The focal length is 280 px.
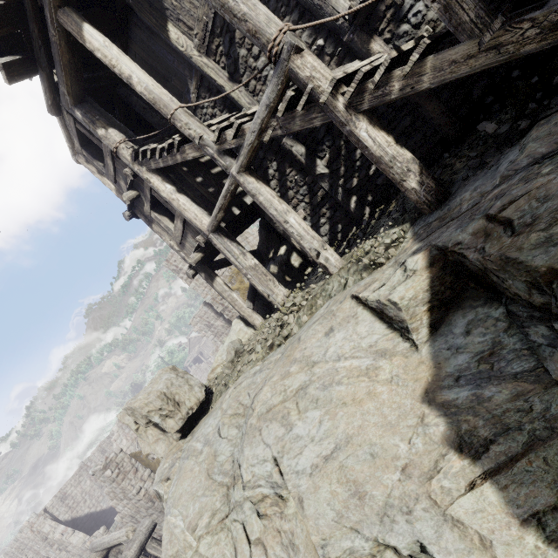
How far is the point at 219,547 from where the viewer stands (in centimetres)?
480

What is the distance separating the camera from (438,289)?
3.32 m

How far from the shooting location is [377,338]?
3805 millimetres

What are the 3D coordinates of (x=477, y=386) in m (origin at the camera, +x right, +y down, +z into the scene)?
(1.92, 1.04, 2.70)

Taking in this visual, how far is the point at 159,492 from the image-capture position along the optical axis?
655 cm

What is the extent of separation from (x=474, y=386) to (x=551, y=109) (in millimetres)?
3165

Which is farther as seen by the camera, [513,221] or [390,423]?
[390,423]

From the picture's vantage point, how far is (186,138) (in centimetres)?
620

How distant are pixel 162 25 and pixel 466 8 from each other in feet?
23.4

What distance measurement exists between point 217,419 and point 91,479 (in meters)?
34.8

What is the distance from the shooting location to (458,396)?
276 centimetres

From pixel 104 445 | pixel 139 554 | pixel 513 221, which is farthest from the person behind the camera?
pixel 104 445

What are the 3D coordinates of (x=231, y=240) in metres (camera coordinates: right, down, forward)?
(-1.30, -1.06, 7.62)

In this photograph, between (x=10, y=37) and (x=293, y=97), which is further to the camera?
(x=10, y=37)

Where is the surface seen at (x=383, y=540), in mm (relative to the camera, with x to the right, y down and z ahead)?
(970, 2431, 2598)

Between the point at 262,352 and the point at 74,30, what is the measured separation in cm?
784

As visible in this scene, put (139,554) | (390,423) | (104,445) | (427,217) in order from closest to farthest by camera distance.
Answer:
1. (390,423)
2. (427,217)
3. (139,554)
4. (104,445)

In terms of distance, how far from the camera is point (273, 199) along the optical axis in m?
5.77

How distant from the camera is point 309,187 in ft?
25.2

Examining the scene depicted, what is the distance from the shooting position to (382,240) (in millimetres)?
4918

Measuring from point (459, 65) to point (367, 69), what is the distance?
106 centimetres

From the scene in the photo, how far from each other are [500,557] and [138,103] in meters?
11.4

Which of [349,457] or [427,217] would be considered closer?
[349,457]
